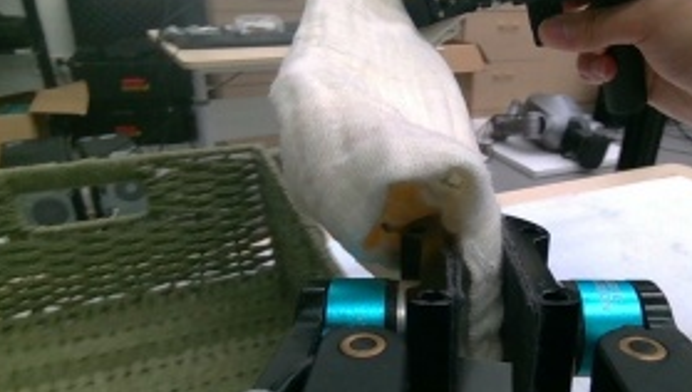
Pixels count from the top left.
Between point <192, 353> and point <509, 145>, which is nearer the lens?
Point <192, 353>.
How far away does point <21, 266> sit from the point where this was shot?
413 mm.
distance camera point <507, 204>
649 mm.
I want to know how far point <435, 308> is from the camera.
78 mm.
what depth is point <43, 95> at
2591 mm.
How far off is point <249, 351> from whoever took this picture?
384 mm.
